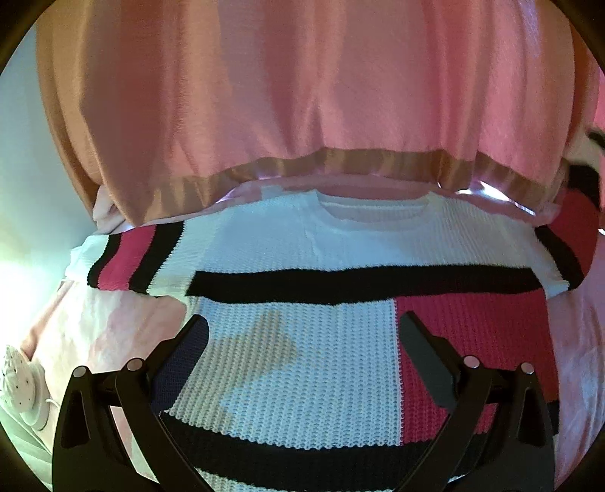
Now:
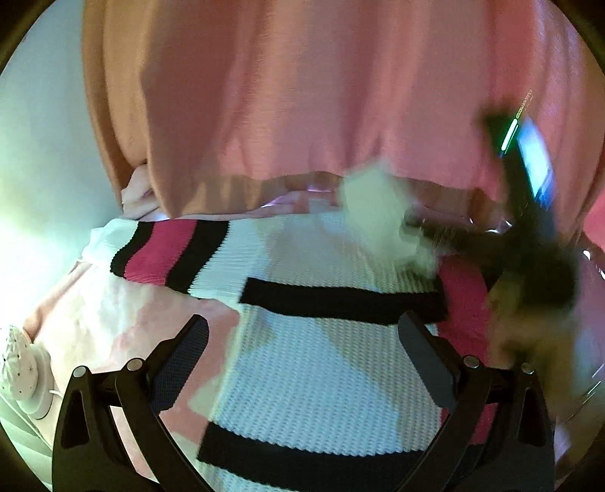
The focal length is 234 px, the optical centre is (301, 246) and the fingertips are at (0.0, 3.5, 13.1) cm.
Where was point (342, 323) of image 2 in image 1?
[291, 307]
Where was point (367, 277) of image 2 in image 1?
[313, 257]
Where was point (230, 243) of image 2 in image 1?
[184, 241]
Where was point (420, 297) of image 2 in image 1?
[375, 271]
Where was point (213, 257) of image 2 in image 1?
[169, 256]
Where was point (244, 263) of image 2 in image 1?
[194, 258]
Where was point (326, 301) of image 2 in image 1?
[271, 285]
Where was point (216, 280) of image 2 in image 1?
[170, 278]
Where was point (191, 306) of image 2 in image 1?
[149, 305]
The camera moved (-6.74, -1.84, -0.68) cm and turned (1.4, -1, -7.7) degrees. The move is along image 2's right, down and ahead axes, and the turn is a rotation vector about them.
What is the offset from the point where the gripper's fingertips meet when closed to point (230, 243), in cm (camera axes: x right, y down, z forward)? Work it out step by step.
In image 1: (184, 241)
Lens distortion: too large to triangulate
Estimated depth ≈ 33.6 cm
Right of the camera ≈ -10.5 cm
Down from the camera ≈ -0.5 cm
Offset = (right, down, depth) − fingertips = (-10.5, -0.5, 33.6) − (0.0, 3.5, 13.1) = (-10.5, -4.0, 20.5) cm
Is that point where the fingertips would close? no
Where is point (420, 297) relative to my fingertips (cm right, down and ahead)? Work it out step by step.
In image 1: (375, 271)
Lens distortion: too large to triangulate
Estimated depth ≈ 26.2 cm
Right of the camera ≈ 15.0 cm
Down from the camera ≈ 6.4 cm
Offset = (right, down, depth) − fingertips = (15.0, 6.4, 26.2) − (0.0, 3.5, 13.1) = (15.0, 2.9, 13.1) cm
Is that point where the fingertips would close? no
